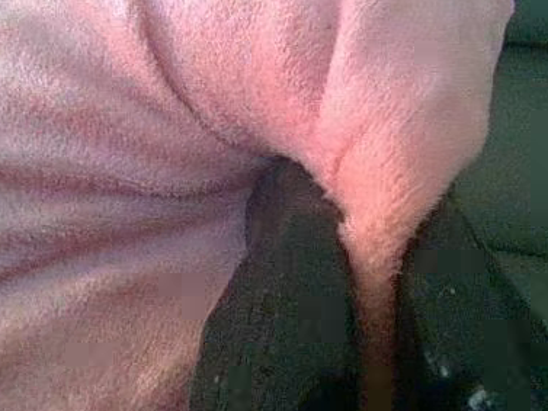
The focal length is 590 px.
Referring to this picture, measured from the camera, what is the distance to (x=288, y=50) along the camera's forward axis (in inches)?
3.23

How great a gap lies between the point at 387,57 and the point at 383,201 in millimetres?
21

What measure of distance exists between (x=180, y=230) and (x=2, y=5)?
0.05 m

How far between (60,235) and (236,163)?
0.097 ft

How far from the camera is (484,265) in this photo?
0.217 feet

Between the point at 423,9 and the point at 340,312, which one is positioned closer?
the point at 340,312

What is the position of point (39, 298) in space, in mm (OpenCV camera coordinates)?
(-33, 13, 87)

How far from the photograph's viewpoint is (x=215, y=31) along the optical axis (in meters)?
0.09

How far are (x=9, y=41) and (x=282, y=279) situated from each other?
0.07 metres

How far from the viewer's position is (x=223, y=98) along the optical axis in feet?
0.30

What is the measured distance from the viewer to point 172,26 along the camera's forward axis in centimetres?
9.3

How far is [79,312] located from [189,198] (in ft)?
0.08

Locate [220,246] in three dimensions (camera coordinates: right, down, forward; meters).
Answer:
(-0.009, 0.007, 0.100)

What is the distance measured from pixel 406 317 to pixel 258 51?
43 mm

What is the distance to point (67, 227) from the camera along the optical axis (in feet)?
0.30

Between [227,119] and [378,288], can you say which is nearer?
[378,288]

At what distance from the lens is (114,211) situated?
0.10 metres

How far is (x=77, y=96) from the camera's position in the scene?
9.3 cm

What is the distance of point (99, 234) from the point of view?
0.10 meters

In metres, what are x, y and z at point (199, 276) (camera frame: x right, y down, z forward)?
(-0.012, 0.011, 0.096)

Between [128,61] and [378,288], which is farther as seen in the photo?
[128,61]
